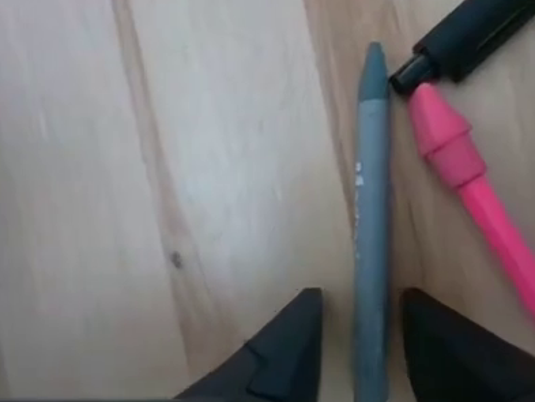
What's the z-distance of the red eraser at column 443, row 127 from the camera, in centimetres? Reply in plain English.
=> The distance between the lens and the red eraser at column 443, row 127 is 9.0 centimetres.
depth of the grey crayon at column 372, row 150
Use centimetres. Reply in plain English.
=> The depth of the grey crayon at column 372, row 150 is 9.1 centimetres.
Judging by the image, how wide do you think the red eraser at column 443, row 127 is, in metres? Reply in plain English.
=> The true width of the red eraser at column 443, row 127 is 0.011 metres.
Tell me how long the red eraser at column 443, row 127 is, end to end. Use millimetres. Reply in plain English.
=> The true length of the red eraser at column 443, row 127, not its pixel size, is 21 millimetres.
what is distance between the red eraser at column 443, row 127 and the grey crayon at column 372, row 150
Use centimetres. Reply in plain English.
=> Straight-line distance, the red eraser at column 443, row 127 to the grey crayon at column 372, row 150: 1.5 centimetres.
